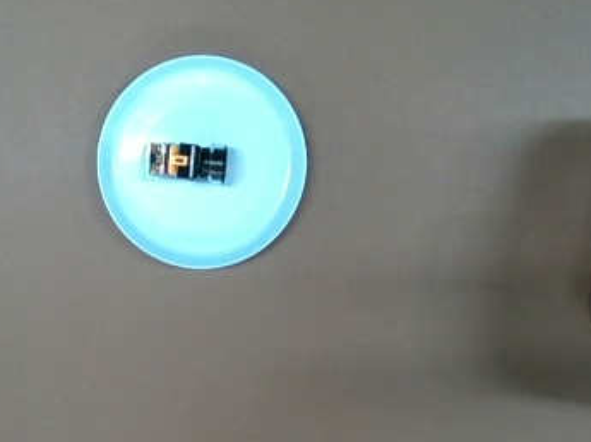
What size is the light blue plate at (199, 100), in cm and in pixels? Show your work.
Real size ≈ 18.6 cm
Edges: (202, 55), (202, 268)
Apparent size = 268 − 55 = 213 px
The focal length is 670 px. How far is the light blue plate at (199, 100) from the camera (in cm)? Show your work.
Depth = focal length × real size ÷ apparent size = 670 × 18.6 ÷ 213 = 58.5 cm
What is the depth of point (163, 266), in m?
0.619
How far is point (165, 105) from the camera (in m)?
0.589
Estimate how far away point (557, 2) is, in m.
0.571
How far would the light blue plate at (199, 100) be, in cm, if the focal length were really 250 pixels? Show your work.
Depth = focal length × real size ÷ apparent size = 250 × 18.6 ÷ 213 = 21.8 cm
